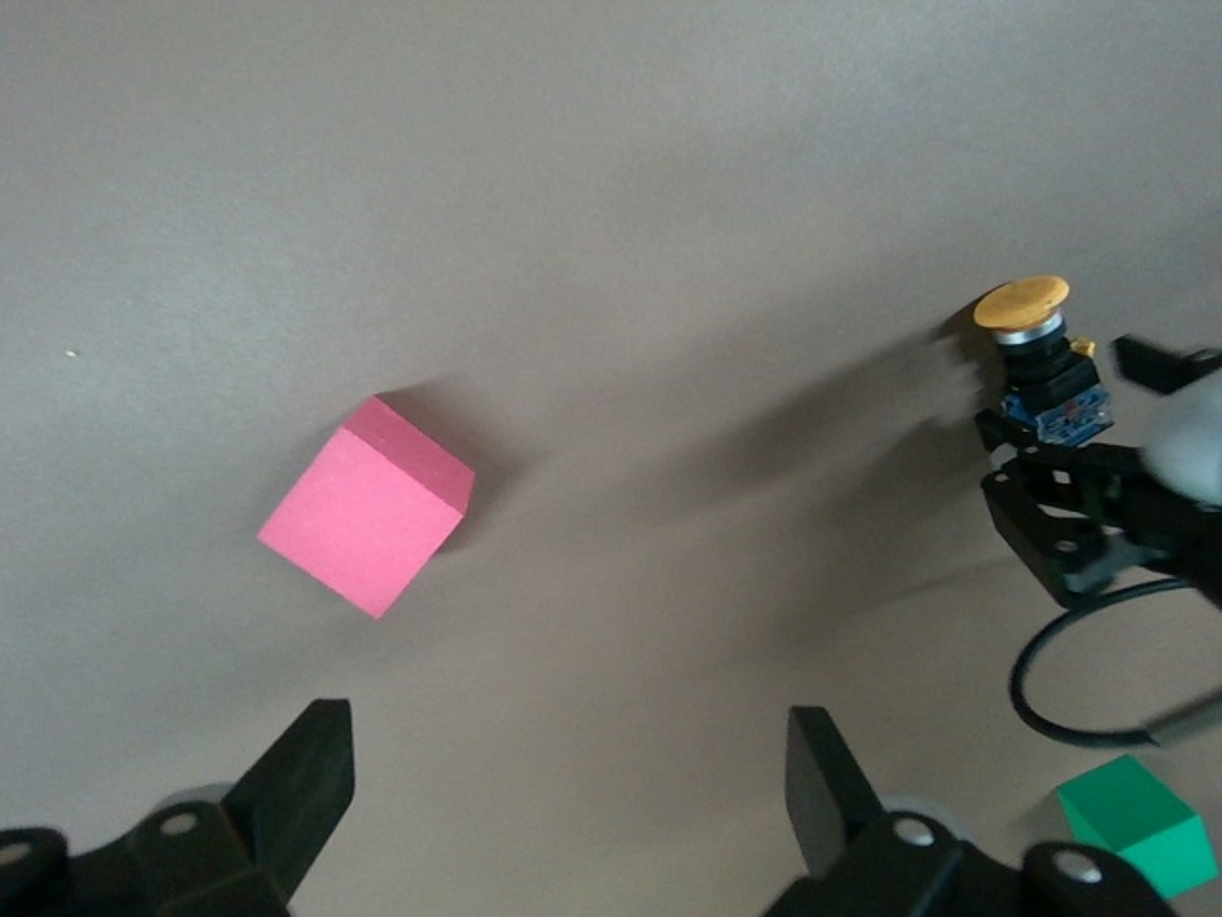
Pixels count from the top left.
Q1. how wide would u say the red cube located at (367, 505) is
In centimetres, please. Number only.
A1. 6

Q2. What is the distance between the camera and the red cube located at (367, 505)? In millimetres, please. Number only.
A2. 293

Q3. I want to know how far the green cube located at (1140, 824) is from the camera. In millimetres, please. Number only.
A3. 405

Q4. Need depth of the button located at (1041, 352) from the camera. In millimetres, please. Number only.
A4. 329

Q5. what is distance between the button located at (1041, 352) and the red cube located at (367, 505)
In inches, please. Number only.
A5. 12

